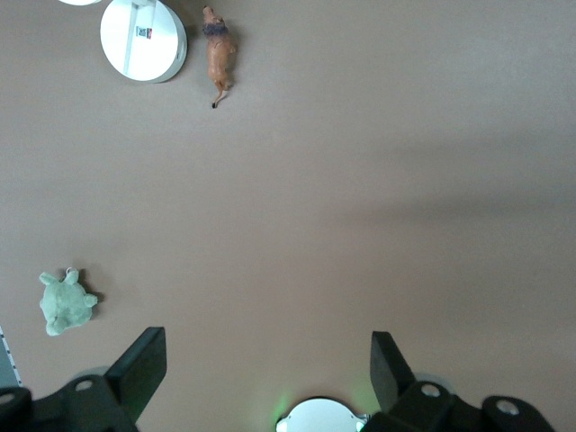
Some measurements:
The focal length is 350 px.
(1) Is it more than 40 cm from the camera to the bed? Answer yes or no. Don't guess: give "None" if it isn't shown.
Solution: None
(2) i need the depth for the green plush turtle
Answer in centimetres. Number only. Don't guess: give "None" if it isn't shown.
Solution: 63.3
